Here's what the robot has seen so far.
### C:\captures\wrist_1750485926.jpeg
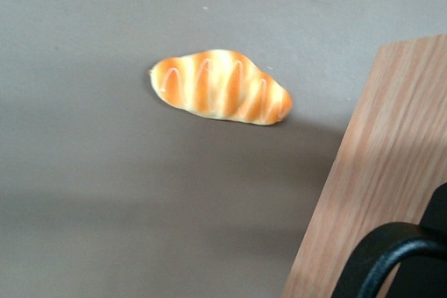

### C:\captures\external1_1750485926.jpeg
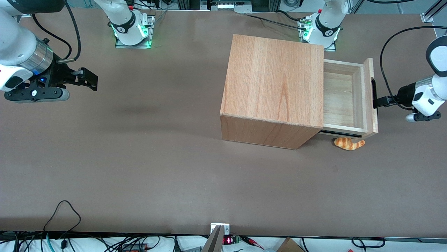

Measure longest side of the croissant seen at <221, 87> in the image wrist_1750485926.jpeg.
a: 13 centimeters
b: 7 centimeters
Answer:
a
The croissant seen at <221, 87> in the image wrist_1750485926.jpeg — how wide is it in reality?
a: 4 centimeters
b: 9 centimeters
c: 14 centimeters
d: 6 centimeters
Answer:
d
